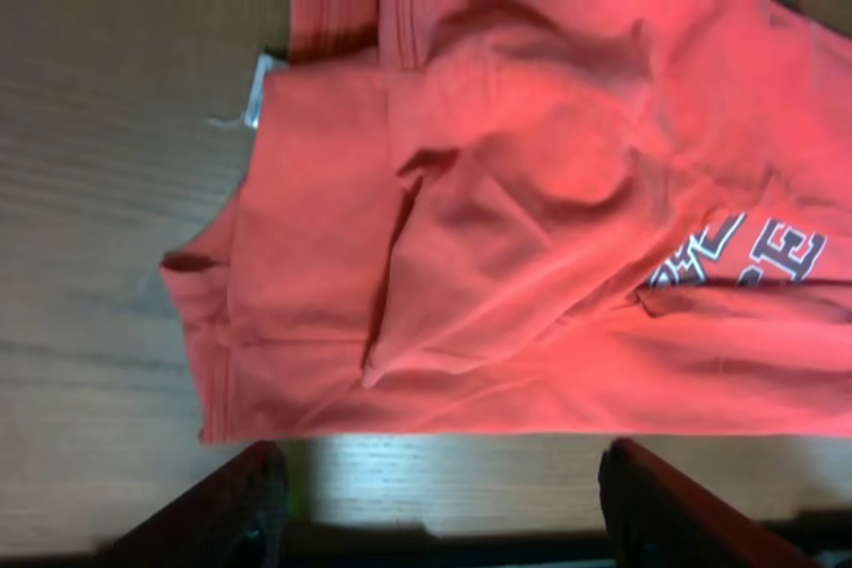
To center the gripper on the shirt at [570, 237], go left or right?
right

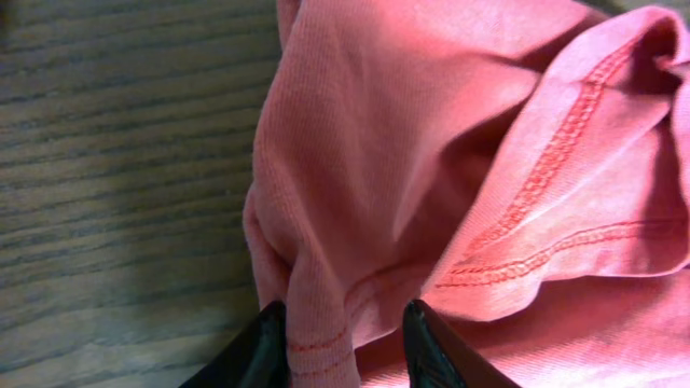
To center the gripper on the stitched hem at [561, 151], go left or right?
right

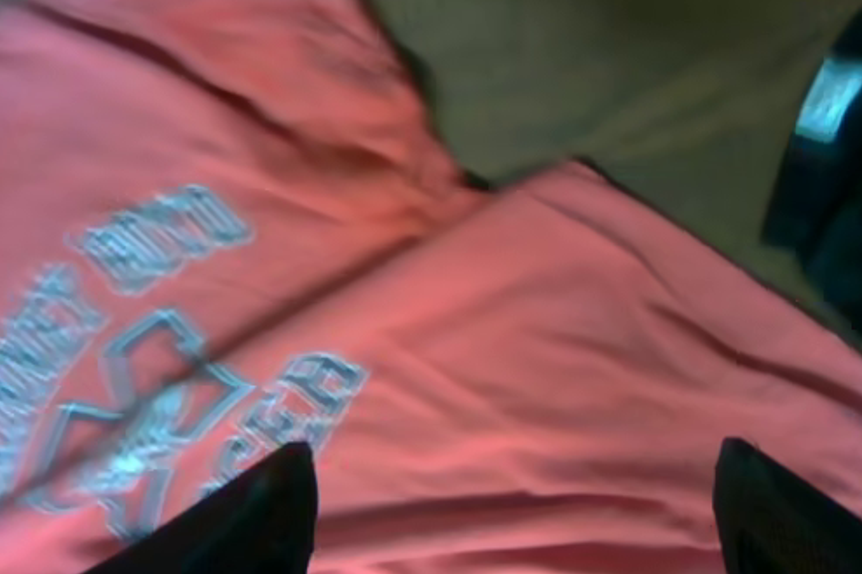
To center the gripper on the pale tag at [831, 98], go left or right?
right

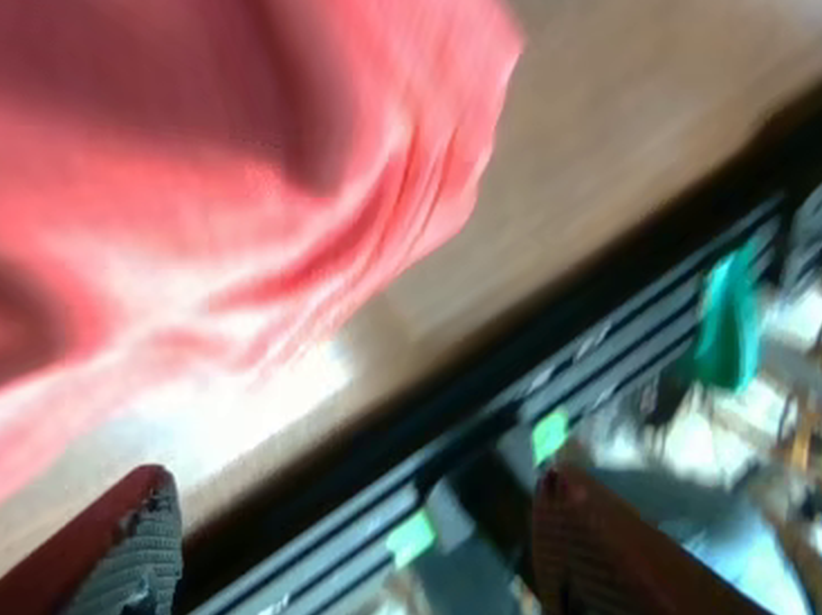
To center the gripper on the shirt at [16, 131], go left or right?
left

